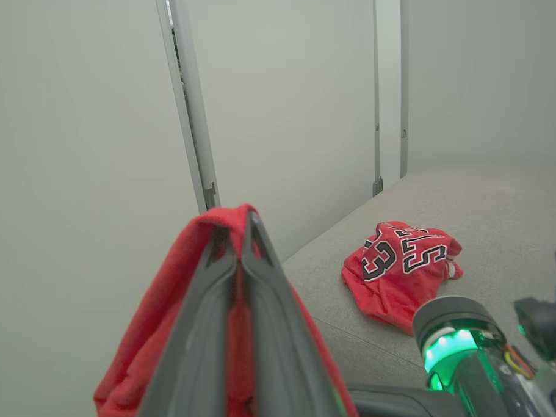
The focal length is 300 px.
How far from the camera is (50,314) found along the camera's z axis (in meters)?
0.51

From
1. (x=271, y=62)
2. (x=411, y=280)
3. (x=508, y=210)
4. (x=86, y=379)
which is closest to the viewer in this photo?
(x=411, y=280)

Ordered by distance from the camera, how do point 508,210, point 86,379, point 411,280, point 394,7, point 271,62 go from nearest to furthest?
1. point 411,280
2. point 86,379
3. point 508,210
4. point 271,62
5. point 394,7

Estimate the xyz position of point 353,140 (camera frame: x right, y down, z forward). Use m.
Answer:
(0.319, -0.290, 1.307)

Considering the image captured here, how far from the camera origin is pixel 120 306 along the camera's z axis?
621 millimetres

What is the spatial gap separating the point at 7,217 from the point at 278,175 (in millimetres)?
710

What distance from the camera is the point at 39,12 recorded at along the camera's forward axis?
1.405ft

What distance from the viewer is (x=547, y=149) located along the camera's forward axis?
1.06 meters

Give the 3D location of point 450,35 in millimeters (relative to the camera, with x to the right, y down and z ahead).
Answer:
(619, -622, 1099)

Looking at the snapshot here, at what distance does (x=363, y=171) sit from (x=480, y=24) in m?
0.67

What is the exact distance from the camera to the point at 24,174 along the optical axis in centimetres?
44.9

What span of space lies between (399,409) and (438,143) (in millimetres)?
1343

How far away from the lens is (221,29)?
711mm

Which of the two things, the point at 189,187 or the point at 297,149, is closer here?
the point at 189,187

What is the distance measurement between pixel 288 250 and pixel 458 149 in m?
0.79

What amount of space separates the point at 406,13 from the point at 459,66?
287 millimetres

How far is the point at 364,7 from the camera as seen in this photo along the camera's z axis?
118.7 centimetres

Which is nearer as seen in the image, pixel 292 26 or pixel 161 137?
pixel 161 137

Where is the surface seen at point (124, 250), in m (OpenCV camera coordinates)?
(-0.329, 0.091, 0.611)

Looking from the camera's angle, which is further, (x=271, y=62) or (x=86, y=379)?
(x=271, y=62)

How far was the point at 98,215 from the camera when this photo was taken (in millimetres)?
556

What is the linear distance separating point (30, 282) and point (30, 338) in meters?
0.10

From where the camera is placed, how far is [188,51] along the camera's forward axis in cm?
65.9
